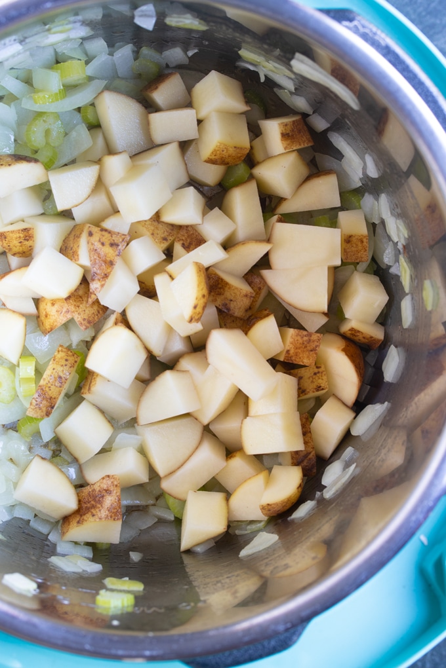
Judging by the image, how wide do you think the sliced celery at 123,585 is in cm? Leave out the unit.
0.5
how wide is the green celery piece at 44,130, more than 3 centimeters? True or false?
False
the potato cube at 84,431, width
(Unit: cm) Leave out the unit.
2.2
What is the longest measurement of the potato with brown peel at 54,382 in cm? Leave out the unit.
3.1
